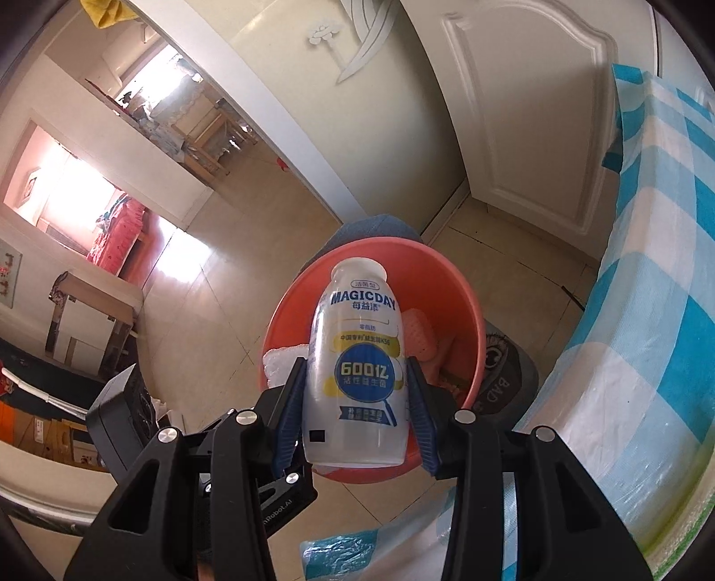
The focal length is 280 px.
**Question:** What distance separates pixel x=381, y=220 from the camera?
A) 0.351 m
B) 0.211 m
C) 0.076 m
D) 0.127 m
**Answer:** A

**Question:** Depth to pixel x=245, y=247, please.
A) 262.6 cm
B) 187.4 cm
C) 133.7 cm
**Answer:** C

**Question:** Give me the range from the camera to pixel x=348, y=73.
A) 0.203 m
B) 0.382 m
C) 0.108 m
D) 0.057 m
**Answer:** B

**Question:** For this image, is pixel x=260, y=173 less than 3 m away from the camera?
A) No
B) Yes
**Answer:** B

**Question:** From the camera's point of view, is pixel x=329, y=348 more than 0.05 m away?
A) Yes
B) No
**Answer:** A

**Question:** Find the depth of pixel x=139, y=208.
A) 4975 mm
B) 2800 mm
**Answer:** B

